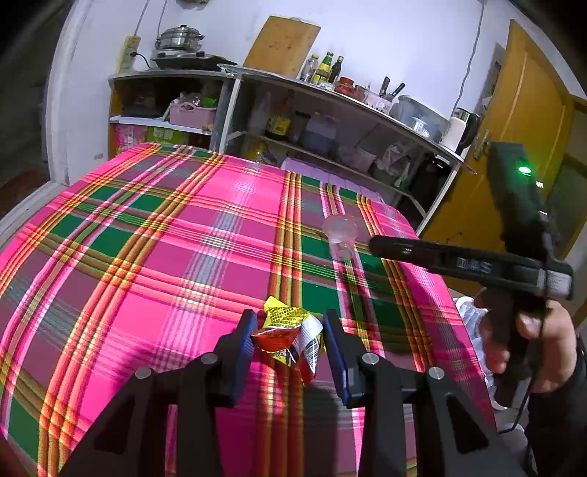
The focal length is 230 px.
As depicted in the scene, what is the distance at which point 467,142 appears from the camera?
63.7 centimetres

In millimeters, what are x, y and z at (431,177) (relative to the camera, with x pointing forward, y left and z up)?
(1058, -803, 455)

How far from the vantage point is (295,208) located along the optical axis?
0.31m

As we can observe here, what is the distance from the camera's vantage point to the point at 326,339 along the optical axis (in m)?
0.11

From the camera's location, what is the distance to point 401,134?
92.7cm

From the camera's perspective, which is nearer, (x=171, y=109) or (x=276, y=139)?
(x=171, y=109)

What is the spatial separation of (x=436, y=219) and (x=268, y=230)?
1.15m

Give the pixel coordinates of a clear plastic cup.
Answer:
(341, 237)

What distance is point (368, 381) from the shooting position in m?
0.07

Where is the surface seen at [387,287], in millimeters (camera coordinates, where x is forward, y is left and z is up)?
(245, -112, -36)

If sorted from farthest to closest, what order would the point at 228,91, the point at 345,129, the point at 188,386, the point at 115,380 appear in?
the point at 345,129
the point at 228,91
the point at 115,380
the point at 188,386

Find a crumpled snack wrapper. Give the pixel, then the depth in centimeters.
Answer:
(292,339), 11.7 centimeters

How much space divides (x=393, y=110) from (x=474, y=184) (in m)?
0.61

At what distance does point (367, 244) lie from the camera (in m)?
0.30

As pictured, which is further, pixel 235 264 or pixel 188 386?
pixel 235 264

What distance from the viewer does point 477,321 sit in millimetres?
354

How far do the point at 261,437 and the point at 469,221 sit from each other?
1.42 meters

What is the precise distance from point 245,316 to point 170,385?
0.06 m

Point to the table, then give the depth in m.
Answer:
(147,257), 0.171 m

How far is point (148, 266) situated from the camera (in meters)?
0.17
